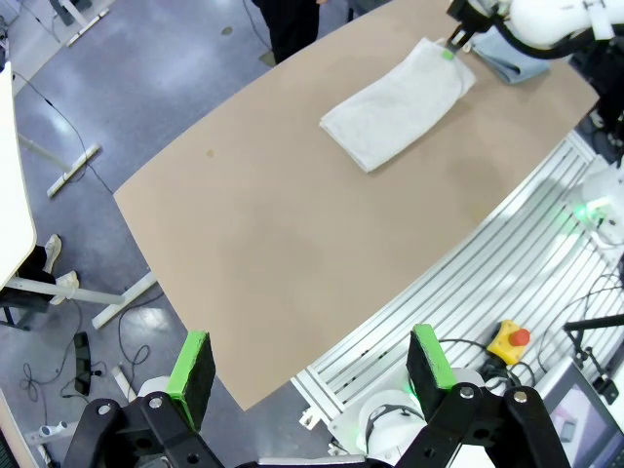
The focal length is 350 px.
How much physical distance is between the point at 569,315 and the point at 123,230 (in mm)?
1985

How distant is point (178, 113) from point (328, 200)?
5.156 ft

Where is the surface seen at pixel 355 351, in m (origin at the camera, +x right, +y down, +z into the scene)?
(0.099, 0.247, 0.763)

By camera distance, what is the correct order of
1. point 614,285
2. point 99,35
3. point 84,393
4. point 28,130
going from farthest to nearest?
point 99,35 → point 28,130 → point 84,393 → point 614,285

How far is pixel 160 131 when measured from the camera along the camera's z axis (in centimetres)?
187.2

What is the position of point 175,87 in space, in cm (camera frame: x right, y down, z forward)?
(-83.4, -94.6, 194.2)

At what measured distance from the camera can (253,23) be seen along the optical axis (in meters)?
2.00

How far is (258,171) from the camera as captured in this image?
0.74 meters

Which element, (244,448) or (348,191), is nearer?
(348,191)

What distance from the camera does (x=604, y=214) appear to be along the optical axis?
68.5 cm

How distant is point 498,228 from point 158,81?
2.12 metres

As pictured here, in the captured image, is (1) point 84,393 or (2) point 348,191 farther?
(1) point 84,393

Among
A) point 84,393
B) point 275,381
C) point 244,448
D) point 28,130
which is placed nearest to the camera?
point 275,381

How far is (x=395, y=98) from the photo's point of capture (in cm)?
73.3

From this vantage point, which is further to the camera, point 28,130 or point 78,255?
point 28,130

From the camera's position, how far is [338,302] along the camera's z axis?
2.159 feet

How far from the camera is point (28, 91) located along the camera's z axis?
2255 mm

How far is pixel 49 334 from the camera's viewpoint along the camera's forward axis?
1.68 m

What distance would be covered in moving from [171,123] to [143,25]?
1.14 m

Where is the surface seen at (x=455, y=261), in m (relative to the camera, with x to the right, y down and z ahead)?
(0.337, 0.049, 0.780)

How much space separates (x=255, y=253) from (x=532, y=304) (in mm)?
657

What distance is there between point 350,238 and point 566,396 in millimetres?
633

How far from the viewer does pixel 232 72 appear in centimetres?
190.7
